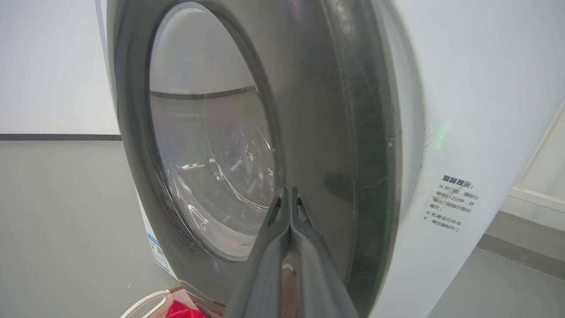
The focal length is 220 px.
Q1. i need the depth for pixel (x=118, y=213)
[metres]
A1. 0.885 metres.

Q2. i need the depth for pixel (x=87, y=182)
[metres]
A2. 1.061 metres.

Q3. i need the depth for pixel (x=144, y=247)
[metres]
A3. 0.730 metres.

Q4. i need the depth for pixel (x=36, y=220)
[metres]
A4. 0.802 metres.

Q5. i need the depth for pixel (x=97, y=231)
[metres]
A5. 0.786 metres.

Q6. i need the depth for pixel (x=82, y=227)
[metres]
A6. 0.803 metres.

